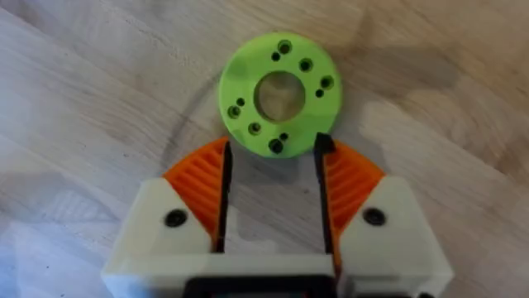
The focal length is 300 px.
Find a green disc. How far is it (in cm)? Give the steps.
Location: (279, 52)
Edge pixels: (235, 138), (323, 50)
Size in pixels = √((323 - 235)² + (138 - 50)²) = 124 px
Real size ≈ 8.7 cm
Distance from the camera = focal length × real size / size in pixels = 300 × 8.7 / 124 = 21.0 cm
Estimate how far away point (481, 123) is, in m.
0.233
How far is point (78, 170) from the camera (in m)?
0.249
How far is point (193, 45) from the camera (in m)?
0.228
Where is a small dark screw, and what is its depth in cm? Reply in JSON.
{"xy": [177, 216], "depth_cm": 14.8}
